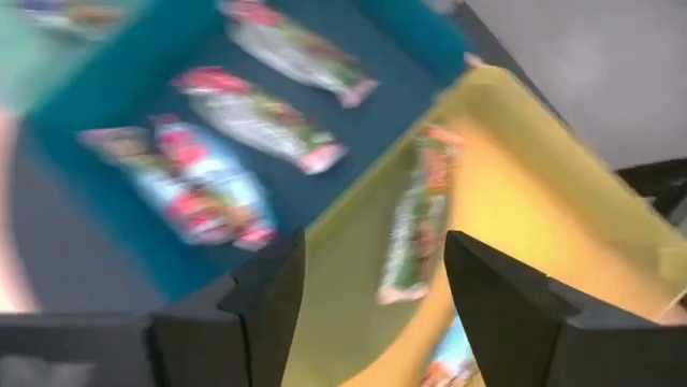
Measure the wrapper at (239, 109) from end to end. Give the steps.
Real size ≈ 15.3 cm
Opposite edges: (180, 77), (335, 163)
Size in pixels = √((335 − 180)² + (163 − 77)²) = 177 px
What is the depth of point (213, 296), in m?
0.065
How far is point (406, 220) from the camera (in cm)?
26.8
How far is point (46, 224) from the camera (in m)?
0.288
